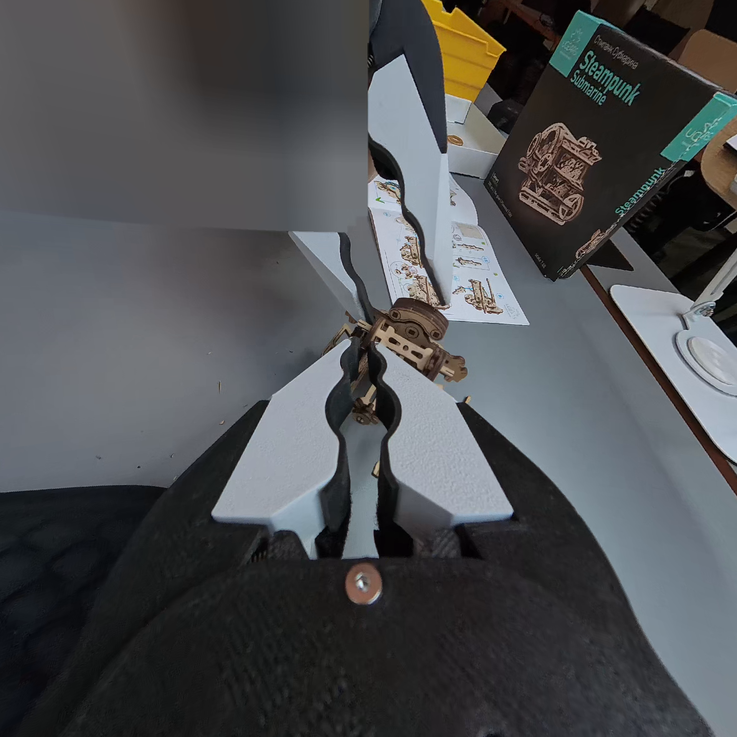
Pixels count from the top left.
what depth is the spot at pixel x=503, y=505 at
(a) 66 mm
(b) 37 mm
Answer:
a
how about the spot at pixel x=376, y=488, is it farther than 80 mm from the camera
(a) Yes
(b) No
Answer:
a
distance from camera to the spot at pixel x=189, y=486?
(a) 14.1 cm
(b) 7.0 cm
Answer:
b
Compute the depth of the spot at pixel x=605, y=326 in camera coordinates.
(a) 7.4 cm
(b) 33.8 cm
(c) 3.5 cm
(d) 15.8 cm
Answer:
b
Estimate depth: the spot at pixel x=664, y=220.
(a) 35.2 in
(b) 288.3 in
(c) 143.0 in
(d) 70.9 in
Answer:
d
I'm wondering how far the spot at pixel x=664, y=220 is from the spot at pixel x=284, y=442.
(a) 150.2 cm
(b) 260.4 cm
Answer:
b
